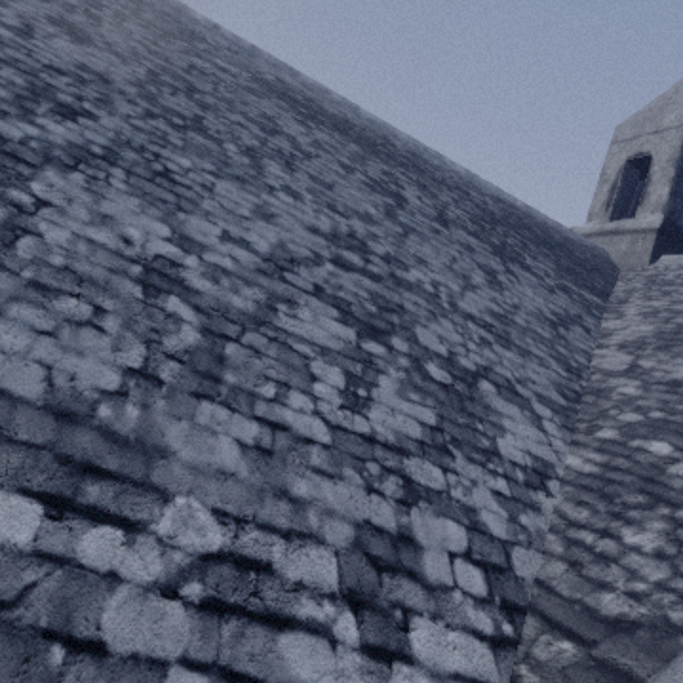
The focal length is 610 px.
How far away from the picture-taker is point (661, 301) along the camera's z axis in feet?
28.8

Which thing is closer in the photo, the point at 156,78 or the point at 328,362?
the point at 328,362

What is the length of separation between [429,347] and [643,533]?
1997 millimetres

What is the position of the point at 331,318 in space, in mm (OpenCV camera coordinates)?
(-95, -207, 4962)

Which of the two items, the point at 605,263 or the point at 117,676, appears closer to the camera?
the point at 117,676

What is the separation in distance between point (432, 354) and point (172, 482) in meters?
2.94

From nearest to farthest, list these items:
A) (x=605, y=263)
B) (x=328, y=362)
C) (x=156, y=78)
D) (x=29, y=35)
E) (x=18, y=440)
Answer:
(x=18, y=440)
(x=328, y=362)
(x=29, y=35)
(x=156, y=78)
(x=605, y=263)

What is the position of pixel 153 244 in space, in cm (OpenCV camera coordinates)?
(-136, -70, 421)

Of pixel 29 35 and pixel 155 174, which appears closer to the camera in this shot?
pixel 155 174

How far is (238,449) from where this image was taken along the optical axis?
3.56m

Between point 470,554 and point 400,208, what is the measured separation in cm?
433

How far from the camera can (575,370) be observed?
7113 mm

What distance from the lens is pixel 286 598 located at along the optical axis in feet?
10.4

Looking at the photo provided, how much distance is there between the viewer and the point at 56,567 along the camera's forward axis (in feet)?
8.47

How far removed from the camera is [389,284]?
19.4ft

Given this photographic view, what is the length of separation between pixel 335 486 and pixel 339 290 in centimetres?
196

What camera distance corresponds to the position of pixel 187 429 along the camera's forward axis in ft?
11.2

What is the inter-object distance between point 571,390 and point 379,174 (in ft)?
11.3

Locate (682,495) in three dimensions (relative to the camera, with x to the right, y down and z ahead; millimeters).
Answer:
(2352, 1027, 4816)

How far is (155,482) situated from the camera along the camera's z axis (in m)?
3.10

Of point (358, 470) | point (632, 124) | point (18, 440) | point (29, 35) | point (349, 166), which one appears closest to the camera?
point (18, 440)

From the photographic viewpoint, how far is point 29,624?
2.41m

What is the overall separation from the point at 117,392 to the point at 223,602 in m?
1.17
